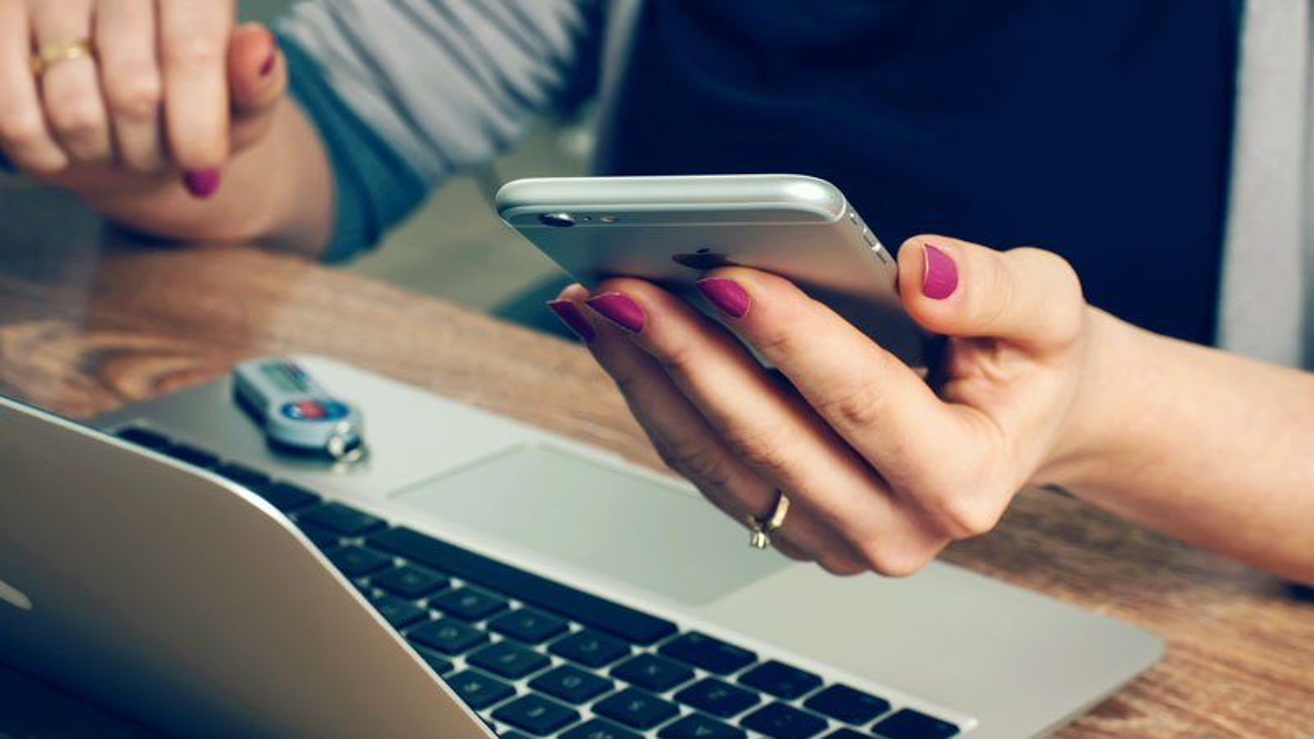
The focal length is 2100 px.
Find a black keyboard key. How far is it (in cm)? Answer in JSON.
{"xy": [526, 585], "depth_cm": 46.9}
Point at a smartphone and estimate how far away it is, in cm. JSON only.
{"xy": [720, 237], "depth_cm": 38.9}
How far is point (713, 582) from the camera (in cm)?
49.3
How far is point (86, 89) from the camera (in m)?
0.630
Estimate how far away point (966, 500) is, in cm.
43.4
